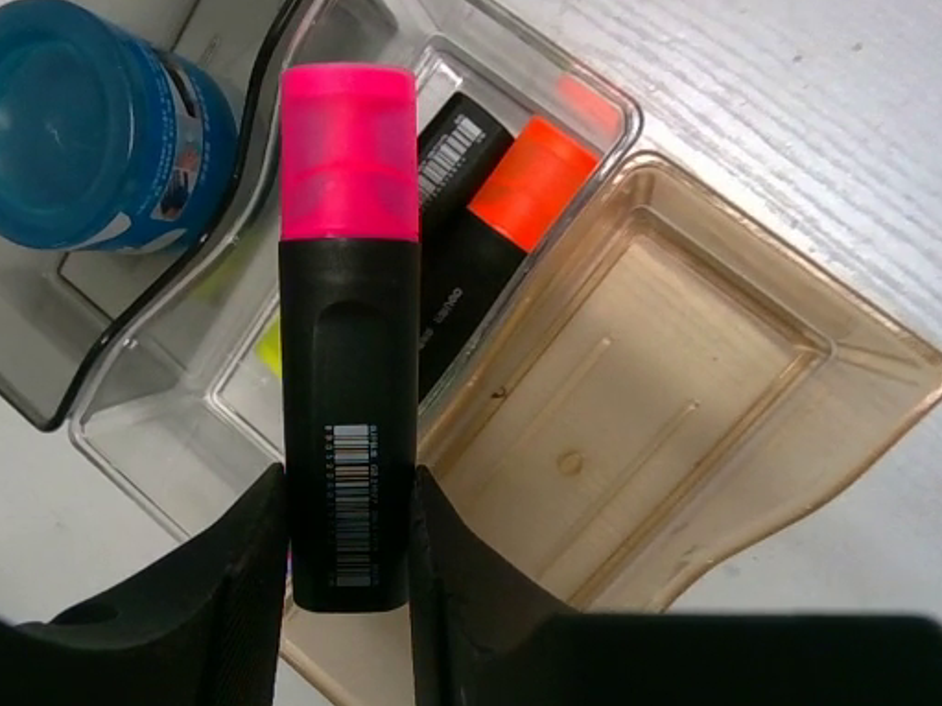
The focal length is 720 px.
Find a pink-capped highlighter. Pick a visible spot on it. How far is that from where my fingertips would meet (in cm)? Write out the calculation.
Where the fingertips would meet: pixel (351, 484), depth ≈ 14.9 cm
Pink-capped highlighter: pixel (347, 115), depth ≈ 13.1 cm
Ahead = object depth - fingertip depth = 13.1 - 14.9 = -1.8 cm
Right of the fingertips ≈ 0.0 cm
Down from the fingertips ≈ -6.9 cm
Distance = √(ahead² + right² + down²) = √((-1.8)² + 0.0² + (-6.9)²) = 7.1 cm
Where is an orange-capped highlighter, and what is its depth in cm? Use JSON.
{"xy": [548, 166], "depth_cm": 20.3}
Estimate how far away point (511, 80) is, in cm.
21.9
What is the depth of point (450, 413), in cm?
23.4
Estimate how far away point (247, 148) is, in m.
0.196
